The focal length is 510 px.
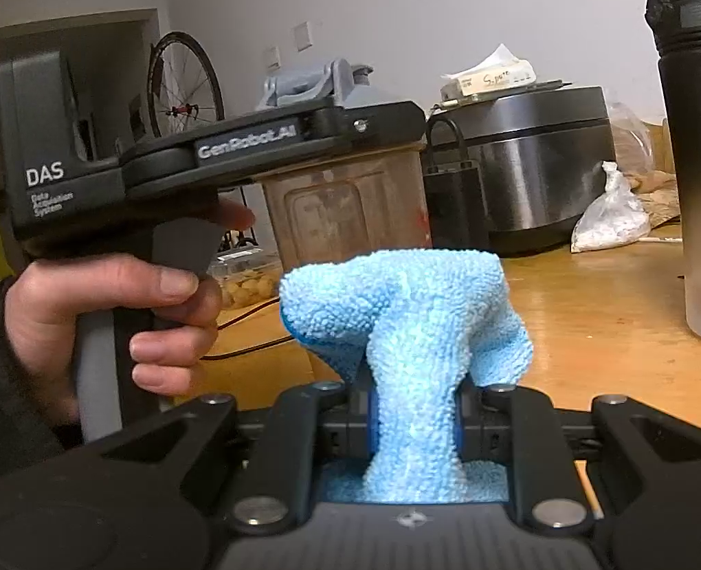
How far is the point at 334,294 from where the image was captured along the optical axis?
0.112 meters

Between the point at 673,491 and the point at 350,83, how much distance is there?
22.6cm

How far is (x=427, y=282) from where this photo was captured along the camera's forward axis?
11.1cm

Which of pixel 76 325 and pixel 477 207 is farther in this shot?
pixel 477 207

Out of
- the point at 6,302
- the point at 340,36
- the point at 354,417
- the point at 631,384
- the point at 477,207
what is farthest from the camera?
the point at 340,36

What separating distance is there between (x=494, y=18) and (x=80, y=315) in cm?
118.1

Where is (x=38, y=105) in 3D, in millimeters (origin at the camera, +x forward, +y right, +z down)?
(165, -125, -66)

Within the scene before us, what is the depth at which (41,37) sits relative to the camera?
2.416 metres

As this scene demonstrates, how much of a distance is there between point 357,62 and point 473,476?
1.584 metres

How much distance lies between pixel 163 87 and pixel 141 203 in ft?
8.782

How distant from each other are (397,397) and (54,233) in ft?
0.506

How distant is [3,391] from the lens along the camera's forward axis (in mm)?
194

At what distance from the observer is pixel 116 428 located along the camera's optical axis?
21.6 centimetres

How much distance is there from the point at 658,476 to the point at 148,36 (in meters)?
3.262

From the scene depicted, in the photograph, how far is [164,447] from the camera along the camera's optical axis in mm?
80

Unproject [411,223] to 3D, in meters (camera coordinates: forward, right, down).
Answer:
(0.252, 0.030, -0.030)

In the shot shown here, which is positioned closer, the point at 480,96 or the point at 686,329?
the point at 686,329

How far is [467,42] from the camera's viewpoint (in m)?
1.164

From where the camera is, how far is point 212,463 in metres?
0.077

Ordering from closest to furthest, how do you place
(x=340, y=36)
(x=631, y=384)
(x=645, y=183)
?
(x=631, y=384) < (x=645, y=183) < (x=340, y=36)

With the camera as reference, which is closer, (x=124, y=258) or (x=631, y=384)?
(x=124, y=258)

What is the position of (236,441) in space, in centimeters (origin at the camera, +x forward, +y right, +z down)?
(8.9, -2.1, 2.8)

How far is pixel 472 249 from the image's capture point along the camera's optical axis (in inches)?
21.20
